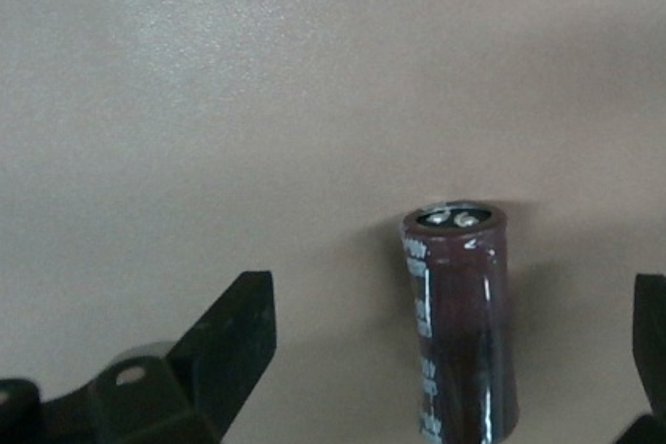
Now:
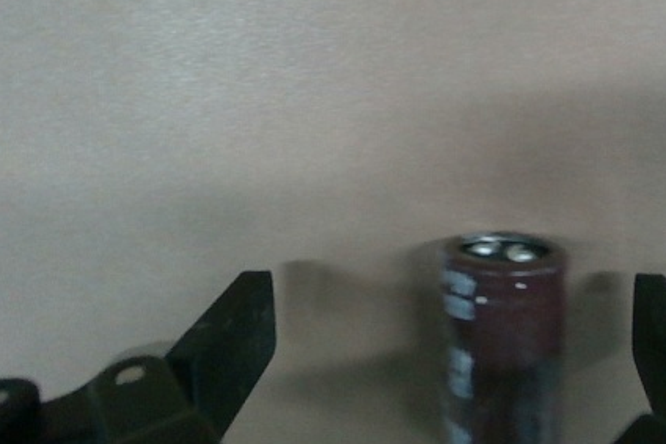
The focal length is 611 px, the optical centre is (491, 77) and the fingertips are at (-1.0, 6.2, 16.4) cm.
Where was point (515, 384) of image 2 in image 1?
[473, 348]
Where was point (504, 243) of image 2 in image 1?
[454, 211]
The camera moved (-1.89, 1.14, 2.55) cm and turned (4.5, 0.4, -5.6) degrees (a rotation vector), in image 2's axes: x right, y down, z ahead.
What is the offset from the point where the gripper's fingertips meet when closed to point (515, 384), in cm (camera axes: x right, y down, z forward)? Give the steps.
Same point in image 1: (473, 348)
Lens distortion: small
With the camera's turn undone = (473, 348) rotated by (-4.5, -0.4, 5.6) degrees = (438, 404)
Shift in x = 438 - 515 = -77 px
Pixels from centre = 438 - 491 = -53 px
Depth = (focal length · move right - pixels from centre · move ahead) / shift = (611 · (-1.89) - (-53) · 2.55) / (-77) = (-1154.79 - (-135.15)) / (-77) = -1019.64 / (-77) = 13.2 cm
Right of the camera = (x - centre x) · depth / focal length = (515 - 491) · 13.2 / 611 = 0.5 cm
Down from the camera = (y - centre y) · depth / focal length = (384 - 77) · 13.2 / 611 = 6.6 cm
From the fingertips = (right, down, depth) - fingertips = (0.5, 6.6, 13.2) - (-1.0, 6.2, 16.4) = (1.5, 0.4, -3.2) cm
Between the fingers? maybe
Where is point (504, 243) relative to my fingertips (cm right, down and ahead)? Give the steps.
Same point in image 1: (454, 211)
Lens distortion: small
With the camera's turn undone = (454, 211) rotated by (-4.5, -0.4, 5.6) degrees = (433, 258)
Shift in x = 433 - 504 = -71 px
Pixels from centre = 433 - 491 = -58 px
Depth = (focal length · move right - pixels from centre · move ahead) / shift = (611 · (-1.89) - (-58) · 2.55) / (-71) = (-1154.79 - (-147.9)) / (-71) = -1006.89 / (-71) = 14.2 cm
Right of the camera = (x - centre x) · depth / focal length = (504 - 491) · 14.2 / 611 = 0.3 cm
Down from the camera = (y - centre y) · depth / focal length = (243 - 77) · 14.2 / 611 = 3.9 cm
From the fingertips = (right, down, depth) - fingertips = (0.3, 3.9, 14.2) - (-1.0, 6.2, 16.4) = (1.3, -2.3, -2.2) cm
Between the fingers? no
